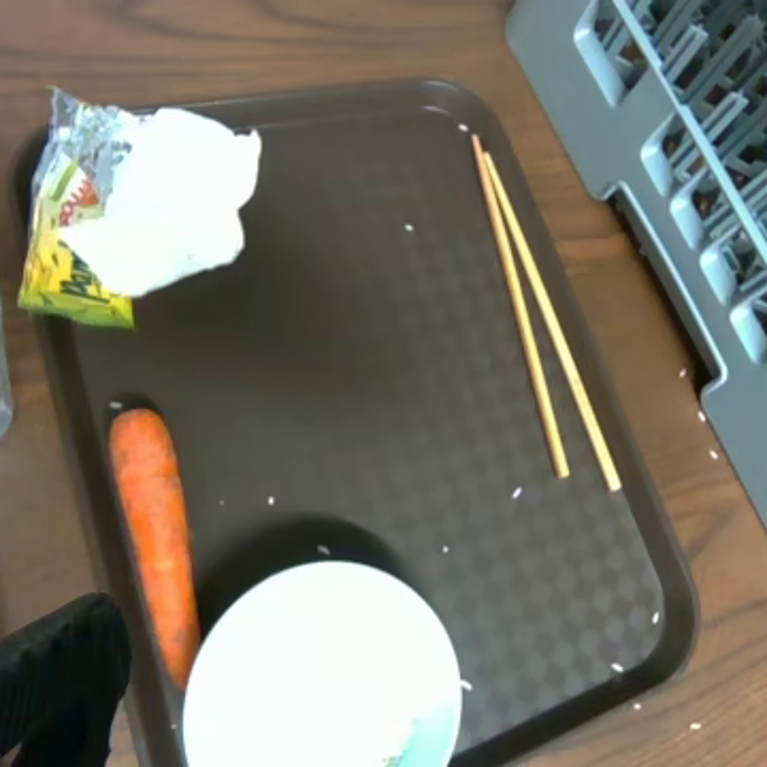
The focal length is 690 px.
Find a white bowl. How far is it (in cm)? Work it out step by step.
Position in the image: (322, 680)
Opposite edges: (194, 664), (457, 664)
Apparent span = 457 - 194 = 263 px
Real span ≈ 11.5 cm
Depth = focal length × real span / apparent span = 690 × 11.5 / 263 = 30.2 cm
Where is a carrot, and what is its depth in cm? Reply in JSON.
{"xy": [139, 435], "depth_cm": 33.1}
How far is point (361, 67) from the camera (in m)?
0.48
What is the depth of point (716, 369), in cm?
45.5
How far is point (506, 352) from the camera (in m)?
0.43
